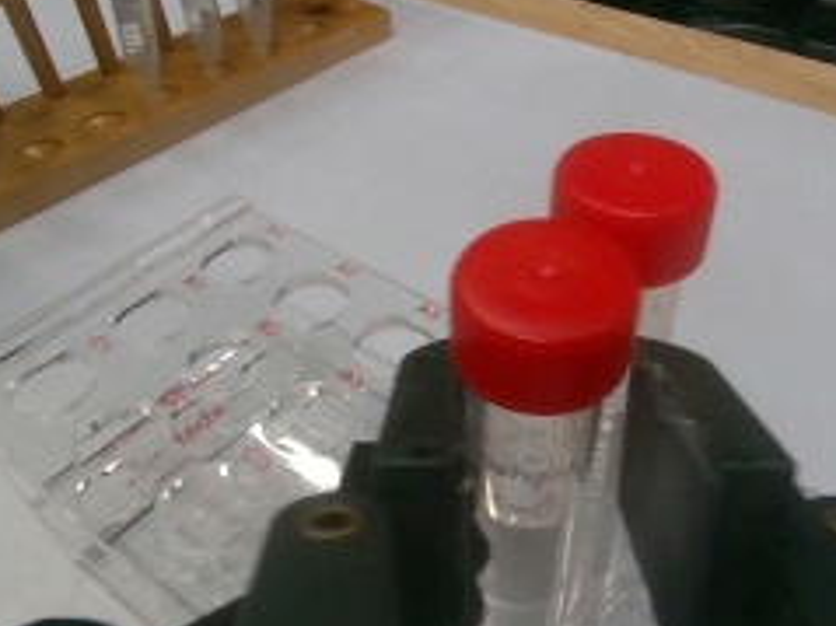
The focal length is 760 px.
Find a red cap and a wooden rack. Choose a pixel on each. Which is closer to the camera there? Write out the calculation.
Red cap: pixel (543, 285), depth ≈ 7.0 cm
Wooden rack: pixel (8, 159), depth ≈ 31.3 cm
Depths: 7.0 < 31.3
Answer: red cap
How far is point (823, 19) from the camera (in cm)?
189.6
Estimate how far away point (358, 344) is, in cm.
15.5
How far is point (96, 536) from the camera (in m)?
0.128
